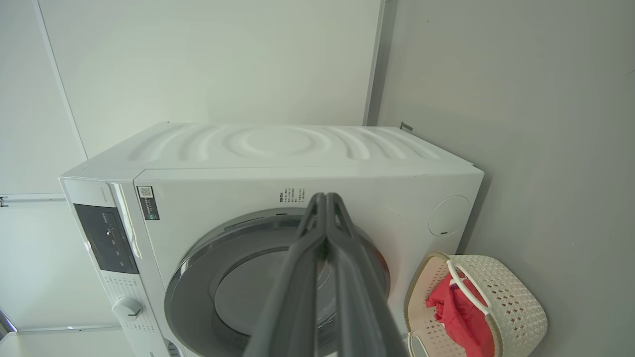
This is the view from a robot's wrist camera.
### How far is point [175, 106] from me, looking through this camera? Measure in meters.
About 0.847 metres.

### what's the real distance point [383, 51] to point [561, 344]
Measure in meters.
About 0.950 metres.

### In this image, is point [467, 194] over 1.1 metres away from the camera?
No.

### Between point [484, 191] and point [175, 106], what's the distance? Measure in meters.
About 0.976 metres.

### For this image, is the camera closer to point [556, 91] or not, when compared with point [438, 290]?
Yes.

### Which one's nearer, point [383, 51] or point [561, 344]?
Point [561, 344].

